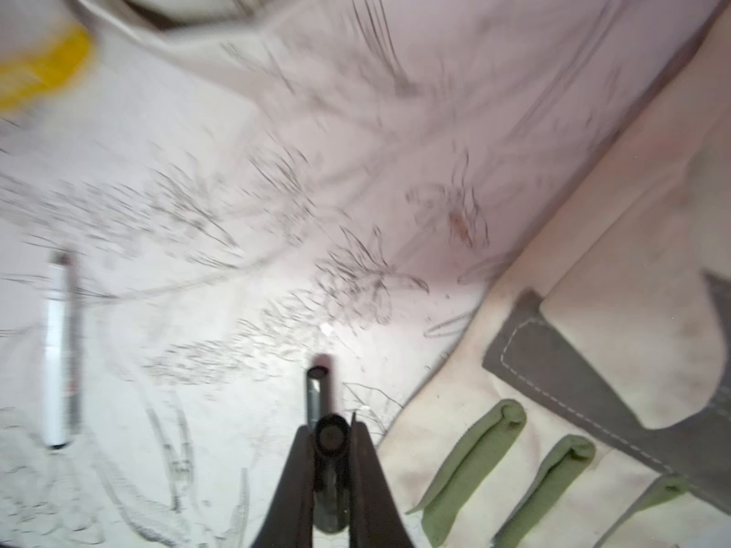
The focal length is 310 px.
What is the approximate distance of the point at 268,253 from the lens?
0.497 ft

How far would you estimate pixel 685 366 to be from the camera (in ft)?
0.46

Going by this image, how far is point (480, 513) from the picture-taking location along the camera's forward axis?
16.5 centimetres

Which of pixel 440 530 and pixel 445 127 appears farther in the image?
pixel 440 530

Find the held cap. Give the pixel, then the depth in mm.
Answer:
[331,439], 85 mm

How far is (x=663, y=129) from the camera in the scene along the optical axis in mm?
124

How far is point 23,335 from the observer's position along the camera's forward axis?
0.18 m

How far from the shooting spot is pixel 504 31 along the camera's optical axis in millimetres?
124

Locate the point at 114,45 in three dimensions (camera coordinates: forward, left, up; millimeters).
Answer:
(132, 120, 103)

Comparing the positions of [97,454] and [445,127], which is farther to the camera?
[97,454]

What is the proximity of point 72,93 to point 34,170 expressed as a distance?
0.160 feet

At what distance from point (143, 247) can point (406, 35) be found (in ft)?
0.53

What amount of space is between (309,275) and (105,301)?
0.13 meters

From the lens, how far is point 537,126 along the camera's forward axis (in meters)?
0.13

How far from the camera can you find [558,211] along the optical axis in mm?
137

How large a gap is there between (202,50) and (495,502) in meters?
0.24

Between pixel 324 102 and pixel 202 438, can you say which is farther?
pixel 202 438

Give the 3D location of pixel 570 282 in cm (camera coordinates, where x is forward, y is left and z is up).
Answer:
(13.8, -8.3, -0.3)
